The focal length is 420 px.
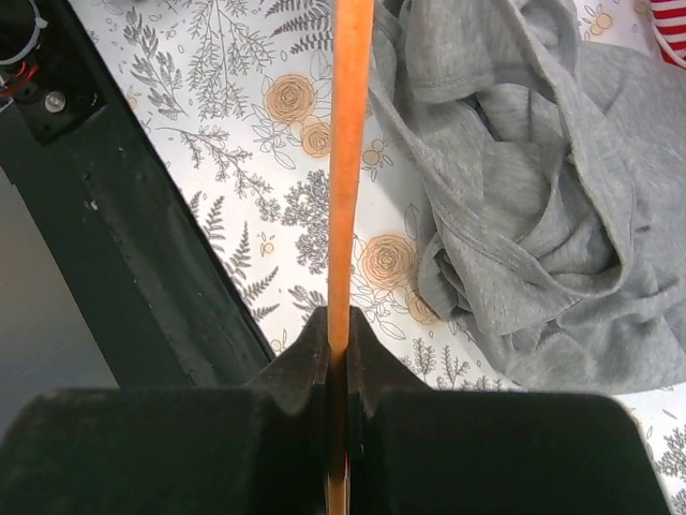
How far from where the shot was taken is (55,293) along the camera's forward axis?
351 mm

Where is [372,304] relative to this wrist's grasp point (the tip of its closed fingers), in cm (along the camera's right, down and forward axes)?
(2.2, 1.1, 15.5)

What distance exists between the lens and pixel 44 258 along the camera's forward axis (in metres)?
0.355

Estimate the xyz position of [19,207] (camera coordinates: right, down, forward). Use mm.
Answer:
(-283, -48, 363)

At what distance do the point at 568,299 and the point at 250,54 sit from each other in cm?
29.1

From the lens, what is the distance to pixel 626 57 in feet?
0.864

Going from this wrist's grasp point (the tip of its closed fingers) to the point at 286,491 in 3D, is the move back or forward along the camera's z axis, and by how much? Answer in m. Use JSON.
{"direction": "back", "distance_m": 0.097}

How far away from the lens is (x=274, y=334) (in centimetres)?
31.5

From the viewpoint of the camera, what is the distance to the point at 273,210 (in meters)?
0.322

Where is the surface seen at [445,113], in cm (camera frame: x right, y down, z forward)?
(6.1, -8.9, 25.0)

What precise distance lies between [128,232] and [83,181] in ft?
0.208

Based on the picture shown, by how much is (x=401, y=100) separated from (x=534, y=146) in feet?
0.271

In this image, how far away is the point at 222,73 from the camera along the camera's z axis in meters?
0.337

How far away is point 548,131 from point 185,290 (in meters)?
0.275

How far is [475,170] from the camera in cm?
22.7

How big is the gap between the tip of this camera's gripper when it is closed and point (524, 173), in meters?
0.132

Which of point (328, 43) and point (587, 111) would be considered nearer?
point (587, 111)

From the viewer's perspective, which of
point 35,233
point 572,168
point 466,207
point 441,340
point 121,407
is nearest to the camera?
point 121,407

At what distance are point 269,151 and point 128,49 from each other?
16.0 cm

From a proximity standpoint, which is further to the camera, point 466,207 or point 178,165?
point 178,165

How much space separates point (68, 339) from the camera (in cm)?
34.6

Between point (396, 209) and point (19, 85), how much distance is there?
0.346 meters

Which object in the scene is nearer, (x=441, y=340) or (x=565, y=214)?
(x=565, y=214)

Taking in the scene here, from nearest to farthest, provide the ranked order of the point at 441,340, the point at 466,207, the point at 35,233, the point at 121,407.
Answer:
the point at 121,407 < the point at 466,207 < the point at 441,340 < the point at 35,233

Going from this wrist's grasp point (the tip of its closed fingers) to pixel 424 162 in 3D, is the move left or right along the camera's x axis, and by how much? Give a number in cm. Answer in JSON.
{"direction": "right", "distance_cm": 4.7}

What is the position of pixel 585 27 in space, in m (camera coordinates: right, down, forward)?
(0.169, -0.164, 0.290)

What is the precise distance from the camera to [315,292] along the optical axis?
0.312 meters
